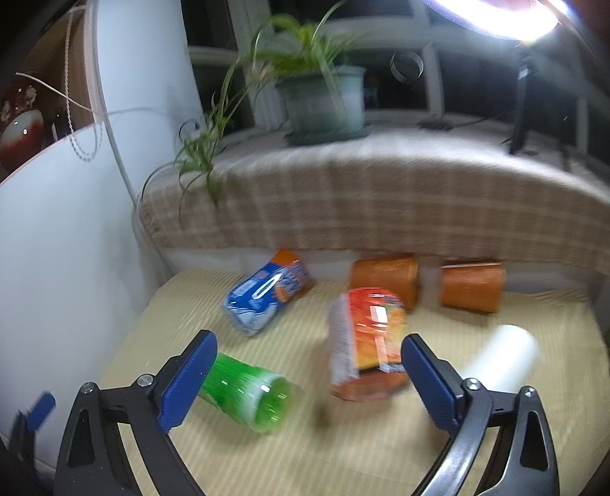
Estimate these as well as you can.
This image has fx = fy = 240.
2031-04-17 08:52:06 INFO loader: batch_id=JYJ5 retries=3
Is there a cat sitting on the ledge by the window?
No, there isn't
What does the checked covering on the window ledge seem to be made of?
Fabric
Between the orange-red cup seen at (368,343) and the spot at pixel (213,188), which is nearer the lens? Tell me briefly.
It's the orange-red cup seen at (368,343).
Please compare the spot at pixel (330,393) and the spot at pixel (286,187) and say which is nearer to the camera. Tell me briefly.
It's the spot at pixel (330,393).
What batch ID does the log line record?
JYJ5
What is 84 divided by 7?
12
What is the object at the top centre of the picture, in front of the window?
A potted plant
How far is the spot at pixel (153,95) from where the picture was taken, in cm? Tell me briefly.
36.1 centimeters from the camera.
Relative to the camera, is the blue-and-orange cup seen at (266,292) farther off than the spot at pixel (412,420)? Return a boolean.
True
